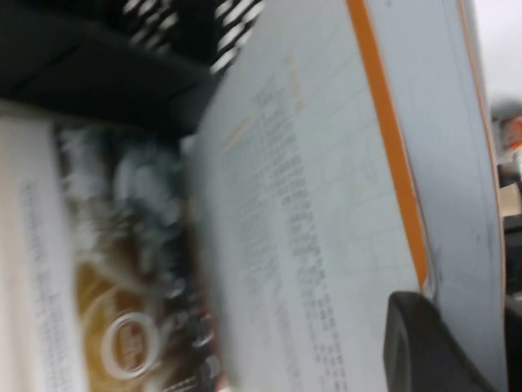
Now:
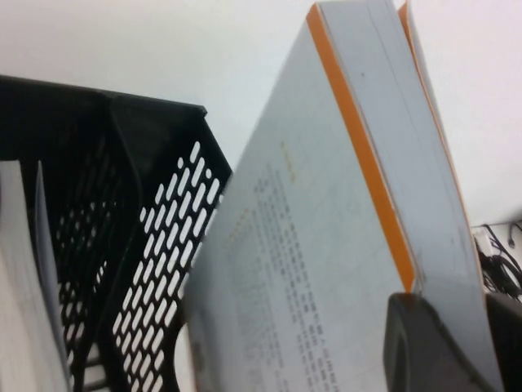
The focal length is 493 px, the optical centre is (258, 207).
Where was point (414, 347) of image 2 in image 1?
on the gripper
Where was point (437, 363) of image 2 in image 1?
on the gripper
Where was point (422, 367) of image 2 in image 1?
on the gripper
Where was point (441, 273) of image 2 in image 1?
moved
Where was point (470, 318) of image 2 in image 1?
on the gripper
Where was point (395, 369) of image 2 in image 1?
on the gripper
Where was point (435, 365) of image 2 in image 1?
on the gripper
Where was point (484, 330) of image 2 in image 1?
on the gripper
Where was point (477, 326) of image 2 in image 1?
on the gripper
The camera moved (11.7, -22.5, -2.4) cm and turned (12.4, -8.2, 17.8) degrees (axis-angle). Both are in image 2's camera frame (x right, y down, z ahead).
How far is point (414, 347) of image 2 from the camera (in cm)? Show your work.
In image 1: it moves with the camera, so can't triangulate
Depth by eye ≈ 8.6 cm
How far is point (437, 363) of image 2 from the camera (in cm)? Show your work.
In image 1: it moves with the camera, so can't triangulate
Depth by eye ≈ 8.1 cm
